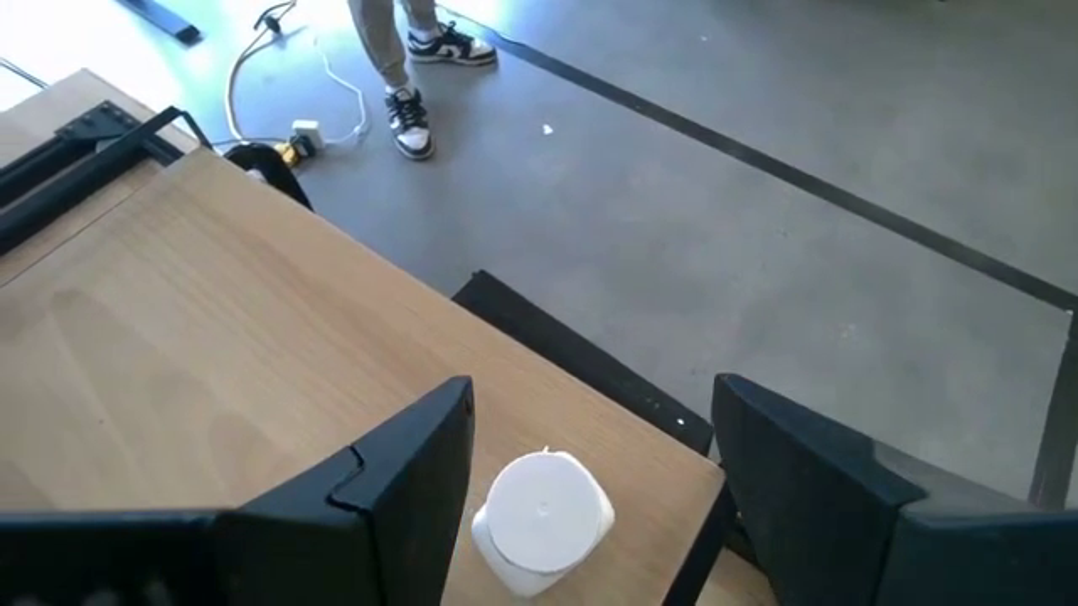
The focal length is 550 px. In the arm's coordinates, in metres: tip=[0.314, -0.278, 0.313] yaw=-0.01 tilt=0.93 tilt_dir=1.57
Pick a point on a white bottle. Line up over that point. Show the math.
White bottle: at (544, 519)
Going straight down, the gripper lands at: (583, 499)
Offset right in the image ≈ -0.013 m
Offset up in the image ≈ -0.007 m
Image right, in the arm's axes = (cos(yaw), sin(yaw)) = (cos(-0.01), sin(-0.01)) = (1.000, -0.010)
Image up, in the arm's axes = (-sin(yaw), cos(yaw)) = (0.010, 1.000)
Move = offset right × image right + offset up × image up = -0.013 × (1.000, -0.010) + (-0.007) × (0.010, 1.000) = (-0.013, -0.007) m
New position = tip + move = (0.314, -0.278) + (-0.013, -0.007) = (0.301, -0.285) m
Distance to move = √((-0.013)² + (-0.007)²) = 0.015 m
Already lined up (within 0.02 m)? 0.015 < 0.02, so yes
